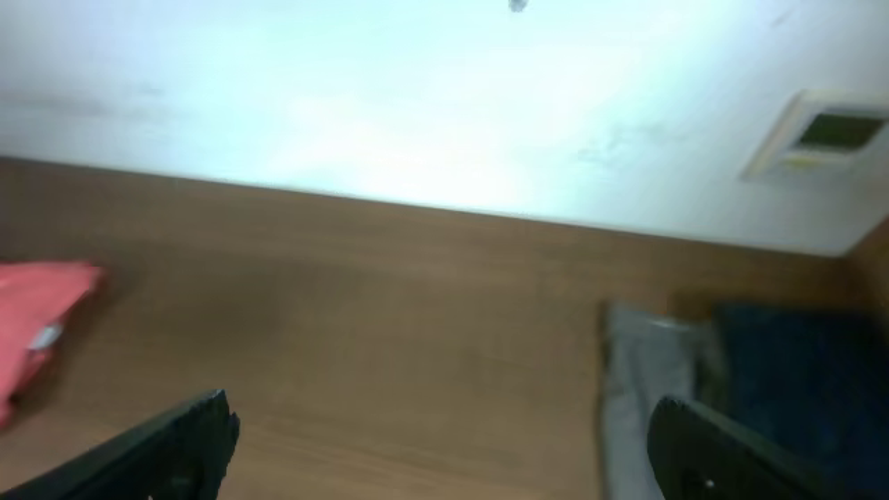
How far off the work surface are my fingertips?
about 0.440 metres
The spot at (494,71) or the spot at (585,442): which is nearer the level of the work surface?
the spot at (585,442)
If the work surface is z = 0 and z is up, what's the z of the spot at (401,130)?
about 0.145 metres
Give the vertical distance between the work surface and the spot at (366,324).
about 0.000 metres
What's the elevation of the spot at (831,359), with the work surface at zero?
about 0.075 metres
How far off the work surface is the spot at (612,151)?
about 0.147 metres
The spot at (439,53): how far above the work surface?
about 0.264 metres
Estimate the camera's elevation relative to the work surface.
about 0.535 metres
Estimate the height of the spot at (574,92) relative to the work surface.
about 0.230 metres
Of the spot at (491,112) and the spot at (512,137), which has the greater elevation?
the spot at (491,112)
